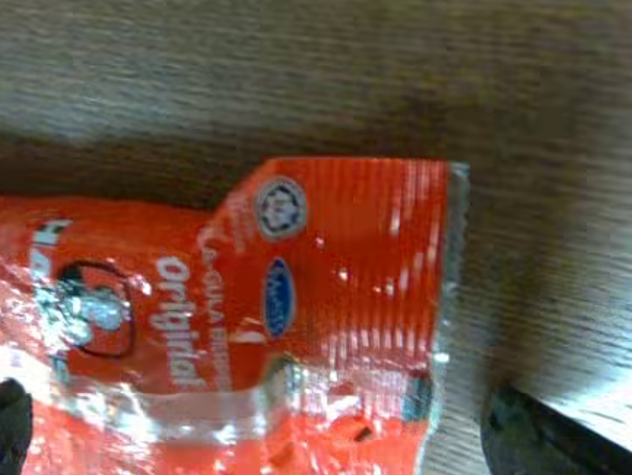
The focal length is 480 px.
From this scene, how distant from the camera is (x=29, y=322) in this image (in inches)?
3.41

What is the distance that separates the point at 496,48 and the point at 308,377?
6.3 cm

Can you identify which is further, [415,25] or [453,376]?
[453,376]

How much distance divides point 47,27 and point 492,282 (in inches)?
4.19

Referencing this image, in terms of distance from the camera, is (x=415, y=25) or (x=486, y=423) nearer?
(x=415, y=25)

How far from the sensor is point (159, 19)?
0.090 metres

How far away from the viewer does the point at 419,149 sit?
8.6cm

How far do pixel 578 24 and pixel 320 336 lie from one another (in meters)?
0.062

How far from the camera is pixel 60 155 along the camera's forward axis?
10.8cm

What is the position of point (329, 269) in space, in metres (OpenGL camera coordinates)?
(0.002, -0.005, -0.079)

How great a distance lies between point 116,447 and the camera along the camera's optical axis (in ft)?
0.310

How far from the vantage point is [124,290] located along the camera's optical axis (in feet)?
0.260

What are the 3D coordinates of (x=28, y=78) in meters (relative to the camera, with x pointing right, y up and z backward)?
(-0.067, 0.037, -0.103)

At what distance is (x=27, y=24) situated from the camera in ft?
0.320

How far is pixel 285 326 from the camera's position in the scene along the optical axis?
0.269 ft

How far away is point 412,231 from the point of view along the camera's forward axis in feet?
0.252

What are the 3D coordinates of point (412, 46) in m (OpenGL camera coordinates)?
(0.016, 0.032, -0.081)

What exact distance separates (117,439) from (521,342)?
82 mm

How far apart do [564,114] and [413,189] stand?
2.7cm

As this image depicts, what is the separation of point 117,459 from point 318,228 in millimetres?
67
